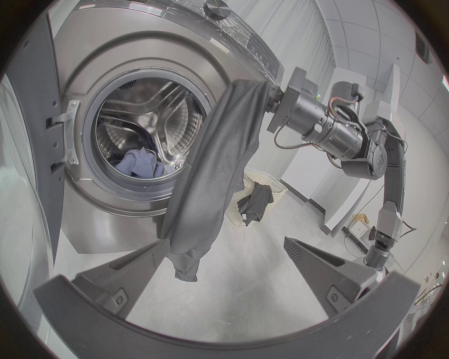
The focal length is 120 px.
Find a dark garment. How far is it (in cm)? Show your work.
Pixel: (251, 206)
Endpoints: (242, 218), (270, 186)
Span in pixels = sqrt((270 - 242)^2 + (218 - 186)^2) = 43 px
Real span ≈ 24.4 cm
Depth = focal length * real span / span in pixels = 120 * 24.4 / 43 = 68.1 cm
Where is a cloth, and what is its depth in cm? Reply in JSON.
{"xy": [139, 162], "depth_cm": 34.4}
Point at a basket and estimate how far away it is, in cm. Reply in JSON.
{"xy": [253, 175], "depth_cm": 94.4}
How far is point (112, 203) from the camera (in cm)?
24.7
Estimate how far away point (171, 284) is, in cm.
35.2
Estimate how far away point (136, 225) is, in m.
0.323
